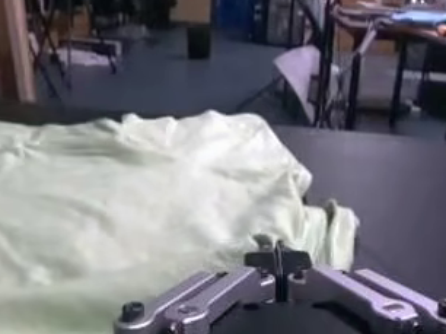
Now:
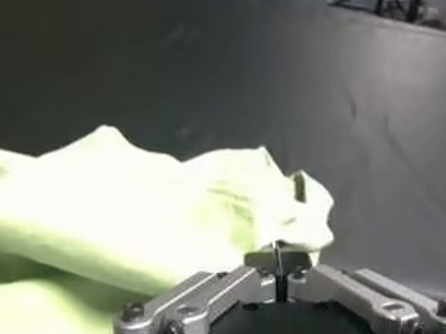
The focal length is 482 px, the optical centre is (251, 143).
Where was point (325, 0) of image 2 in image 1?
hidden
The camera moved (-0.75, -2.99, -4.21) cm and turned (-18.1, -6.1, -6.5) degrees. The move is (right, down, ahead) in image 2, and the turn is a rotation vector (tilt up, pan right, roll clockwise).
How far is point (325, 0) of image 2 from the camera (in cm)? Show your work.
Same point in image 1: hidden, so can't triangulate
Depth by eye ≈ 268.8 cm
